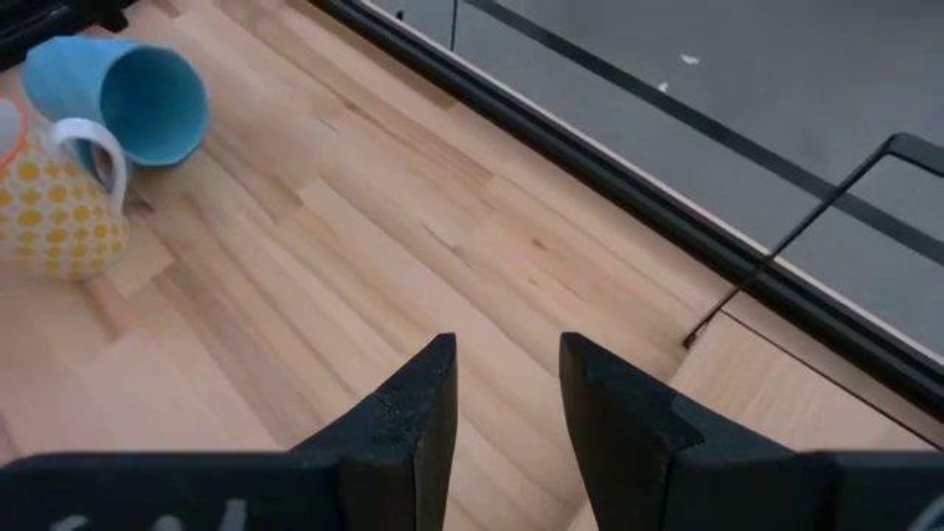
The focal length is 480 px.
Turn the photo upside down with a half-turn. Is the black frame bar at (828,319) then to the right or left of the light blue mug?

left

With the photo rotated by two full turns, is the light blue mug to the left or right of the black frame bar?

left

If this photo were flipped upside down, would the black frame bar appear above the light blue mug?

yes

